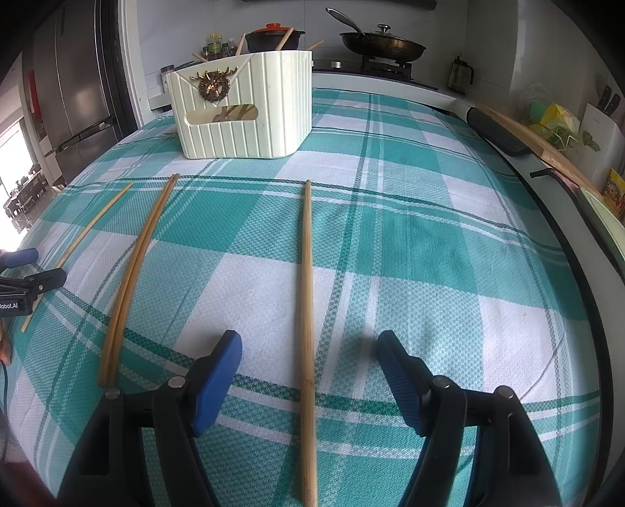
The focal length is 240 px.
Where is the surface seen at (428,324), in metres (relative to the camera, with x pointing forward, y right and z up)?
(0.124, 0.070, -0.032)

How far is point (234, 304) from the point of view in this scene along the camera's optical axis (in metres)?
0.135

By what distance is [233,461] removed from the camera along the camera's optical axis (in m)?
0.081

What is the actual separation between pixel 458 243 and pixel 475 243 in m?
0.021

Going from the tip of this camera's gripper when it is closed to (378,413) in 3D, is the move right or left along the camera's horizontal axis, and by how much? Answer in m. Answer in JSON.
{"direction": "right", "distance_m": 0.032}

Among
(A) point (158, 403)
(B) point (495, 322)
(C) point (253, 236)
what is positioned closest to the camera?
(A) point (158, 403)

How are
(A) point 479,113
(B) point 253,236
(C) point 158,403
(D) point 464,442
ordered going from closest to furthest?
(C) point 158,403 < (D) point 464,442 < (B) point 253,236 < (A) point 479,113

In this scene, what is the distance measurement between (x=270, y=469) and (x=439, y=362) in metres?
0.102

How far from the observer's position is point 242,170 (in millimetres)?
236

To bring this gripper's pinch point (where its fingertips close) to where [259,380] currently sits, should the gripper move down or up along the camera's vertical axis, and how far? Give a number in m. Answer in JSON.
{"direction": "down", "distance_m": 0.018}

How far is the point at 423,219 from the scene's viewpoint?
0.183m

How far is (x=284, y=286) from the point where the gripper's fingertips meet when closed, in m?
0.034

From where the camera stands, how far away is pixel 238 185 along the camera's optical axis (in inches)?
8.53

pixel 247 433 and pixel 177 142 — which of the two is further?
pixel 177 142

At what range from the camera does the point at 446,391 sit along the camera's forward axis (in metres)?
0.064

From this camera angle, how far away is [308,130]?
11.42 inches

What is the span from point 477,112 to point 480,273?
49.2 centimetres

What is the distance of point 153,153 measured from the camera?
30.0cm

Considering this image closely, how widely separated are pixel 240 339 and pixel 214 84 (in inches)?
9.58

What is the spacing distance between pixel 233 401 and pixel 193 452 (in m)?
0.061

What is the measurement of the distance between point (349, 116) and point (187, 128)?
28.2 centimetres

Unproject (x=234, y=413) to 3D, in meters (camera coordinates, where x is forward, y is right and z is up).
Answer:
(0.097, -0.035, -0.069)

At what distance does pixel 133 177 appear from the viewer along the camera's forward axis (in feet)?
0.834

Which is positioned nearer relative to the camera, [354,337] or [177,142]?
[354,337]

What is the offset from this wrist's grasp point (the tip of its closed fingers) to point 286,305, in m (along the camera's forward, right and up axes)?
(0.006, -0.014, 0.016)

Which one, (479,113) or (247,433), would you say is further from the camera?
(479,113)

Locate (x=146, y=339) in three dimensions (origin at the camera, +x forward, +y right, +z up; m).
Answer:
(0.117, -0.098, -0.043)
